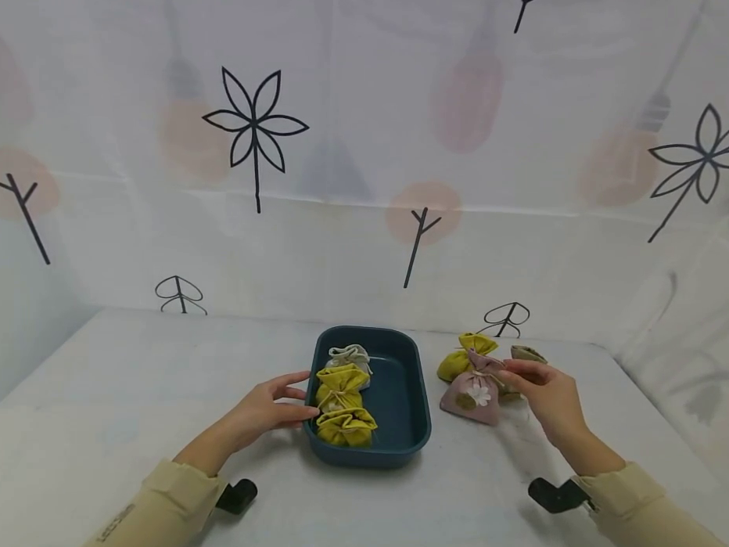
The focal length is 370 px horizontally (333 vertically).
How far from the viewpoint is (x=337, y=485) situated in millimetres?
449

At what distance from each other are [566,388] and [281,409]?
34.1 cm

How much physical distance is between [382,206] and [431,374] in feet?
1.07

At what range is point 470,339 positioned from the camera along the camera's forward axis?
0.58m

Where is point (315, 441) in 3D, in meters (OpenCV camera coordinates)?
(-0.060, 0.228, 0.448)

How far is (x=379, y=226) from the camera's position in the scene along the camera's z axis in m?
0.59

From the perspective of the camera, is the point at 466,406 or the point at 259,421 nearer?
the point at 259,421

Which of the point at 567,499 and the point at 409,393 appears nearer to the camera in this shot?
the point at 567,499

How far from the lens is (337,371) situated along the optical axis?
1.568 feet

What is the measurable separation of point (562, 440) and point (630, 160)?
0.43 metres

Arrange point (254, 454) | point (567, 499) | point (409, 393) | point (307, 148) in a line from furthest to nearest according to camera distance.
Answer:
point (409, 393) > point (307, 148) > point (254, 454) > point (567, 499)

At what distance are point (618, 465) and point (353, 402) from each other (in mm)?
297

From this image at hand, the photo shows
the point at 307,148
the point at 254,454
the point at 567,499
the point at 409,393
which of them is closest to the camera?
the point at 567,499

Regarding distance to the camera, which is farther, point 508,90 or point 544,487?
point 508,90

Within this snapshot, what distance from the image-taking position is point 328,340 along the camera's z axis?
0.59 m

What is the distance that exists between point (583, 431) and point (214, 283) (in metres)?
0.61

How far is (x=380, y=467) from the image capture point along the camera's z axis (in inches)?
18.61

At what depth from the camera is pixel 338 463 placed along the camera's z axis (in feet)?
1.52

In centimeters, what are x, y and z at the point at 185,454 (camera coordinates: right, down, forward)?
(-18.7, 21.0, 37.6)

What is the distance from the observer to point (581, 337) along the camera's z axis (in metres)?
0.74

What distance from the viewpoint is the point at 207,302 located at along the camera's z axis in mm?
702

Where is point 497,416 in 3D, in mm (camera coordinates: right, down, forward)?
(197, 236, 553)

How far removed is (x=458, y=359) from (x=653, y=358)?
0.35m
